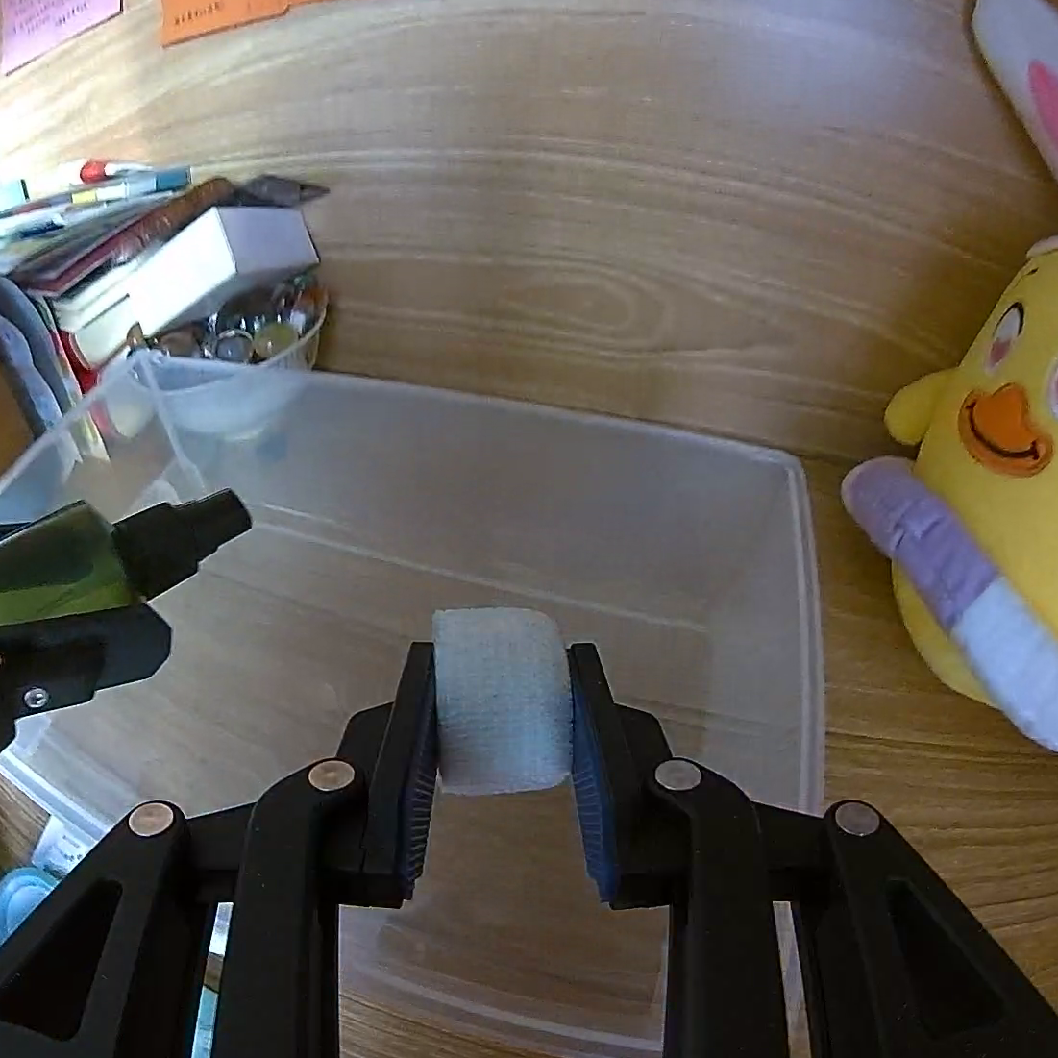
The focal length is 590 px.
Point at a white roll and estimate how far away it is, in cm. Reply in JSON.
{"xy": [499, 662], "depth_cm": 10.7}
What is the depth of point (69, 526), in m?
0.113
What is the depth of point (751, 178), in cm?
20.3
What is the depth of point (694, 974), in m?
0.044
